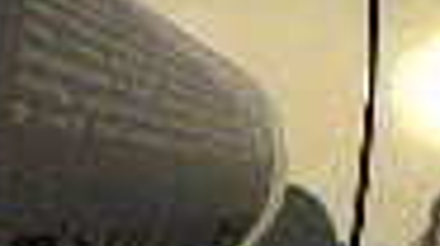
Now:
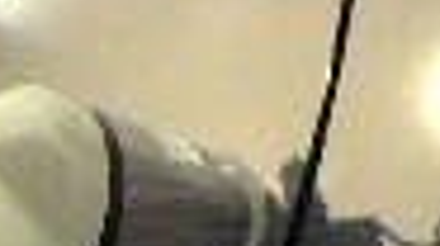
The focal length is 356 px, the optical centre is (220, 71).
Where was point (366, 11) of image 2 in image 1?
[364, 45]
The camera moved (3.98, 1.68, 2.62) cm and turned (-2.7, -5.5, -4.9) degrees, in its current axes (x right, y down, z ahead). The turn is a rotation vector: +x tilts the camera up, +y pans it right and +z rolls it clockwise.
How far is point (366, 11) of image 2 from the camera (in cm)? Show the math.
In image 1: (364, 45)
Lens distortion: too large to triangulate
Depth by eye ≈ 21.4 cm
